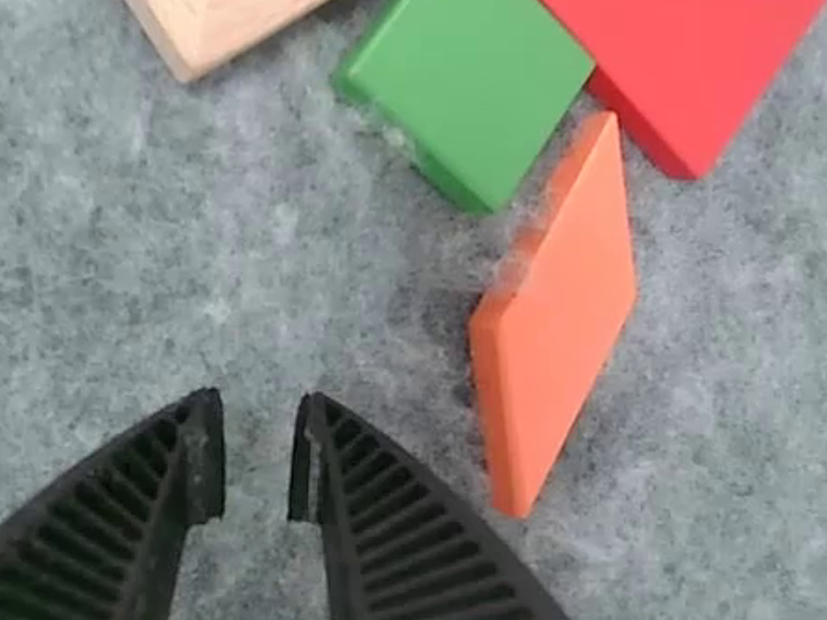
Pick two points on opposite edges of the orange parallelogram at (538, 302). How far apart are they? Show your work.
Real span ≈ 2.5 cm
Opposite edges: (493, 279), (615, 342)
Apparent span = √((615 - 493)² + (342 - 279)²) = 137 px
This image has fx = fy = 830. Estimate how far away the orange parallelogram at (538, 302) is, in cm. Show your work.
Depth = focal length · real span / apparent span = 830 · 2.5 / 137 = 15.1 cm
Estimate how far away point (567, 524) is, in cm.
15.3
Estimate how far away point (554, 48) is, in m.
0.139
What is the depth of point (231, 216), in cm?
12.9
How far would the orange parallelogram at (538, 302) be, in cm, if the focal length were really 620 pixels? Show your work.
Depth = focal length · real span / apparent span = 620 · 2.5 / 137 = 11.3 cm
